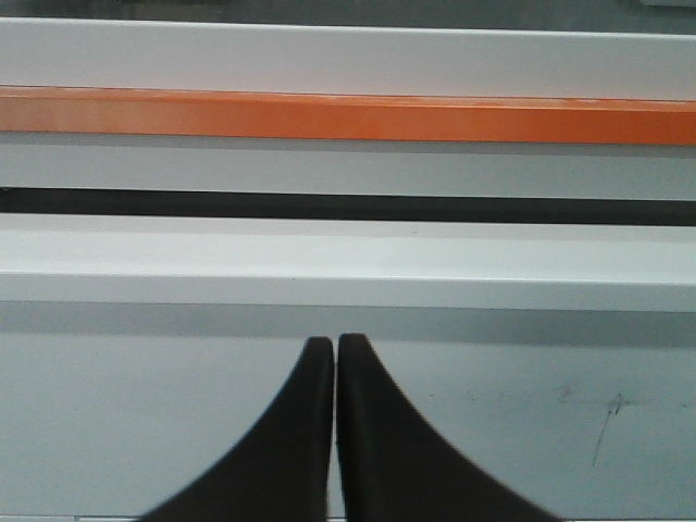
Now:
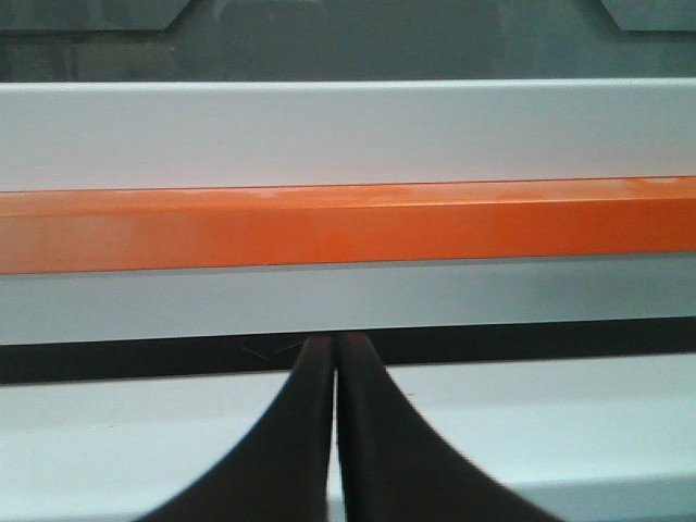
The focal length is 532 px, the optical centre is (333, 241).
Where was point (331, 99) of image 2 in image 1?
[389, 37]
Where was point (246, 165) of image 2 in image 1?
[332, 79]
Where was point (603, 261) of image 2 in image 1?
[561, 155]
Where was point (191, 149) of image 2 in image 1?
[300, 67]
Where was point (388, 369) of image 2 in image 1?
[414, 221]
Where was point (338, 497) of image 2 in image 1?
[378, 282]
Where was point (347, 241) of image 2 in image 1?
[393, 128]
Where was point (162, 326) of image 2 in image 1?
[272, 183]
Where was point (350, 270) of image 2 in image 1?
[394, 151]
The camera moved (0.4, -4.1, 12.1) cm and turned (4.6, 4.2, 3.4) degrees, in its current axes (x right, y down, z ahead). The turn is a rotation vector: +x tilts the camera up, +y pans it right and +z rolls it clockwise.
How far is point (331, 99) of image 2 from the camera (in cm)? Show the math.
In image 1: (389, 37)
Lens distortion: small
With the camera's turn undone = (389, 37) rotated by (-4.6, -4.2, -3.4) degrees = (338, 84)
Parallax in y = 84 - 99 = -15 px
Pixels from centre = 84 - 241 = -157 px
Depth = (focal length × move down - pixels from centre × move ahead) / parallax = (532 × (-4.1) - (-157) × 12.1) / (-15) = (-2181.2 - (-1899.7)) / (-15) = -281.5 / (-15) = 18.8 cm
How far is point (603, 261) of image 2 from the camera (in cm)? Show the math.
In image 1: (561, 155)
Lens distortion: small
With the camera's turn undone = (561, 155) rotated by (-4.6, -4.2, -3.4) degrees = (510, 188)
Parallax in x = 510 - 603 = -93 px
Pixels from centre = 510 - 333 = 177 px
Depth = (focal length × move right - pixels from centre × move ahead) / parallax = (532 × 0.4 - 177 × 12.1) / (-93) = (212.8 - 2141.7) / (-93) = -1928.9 / (-93) = 20.7 cm
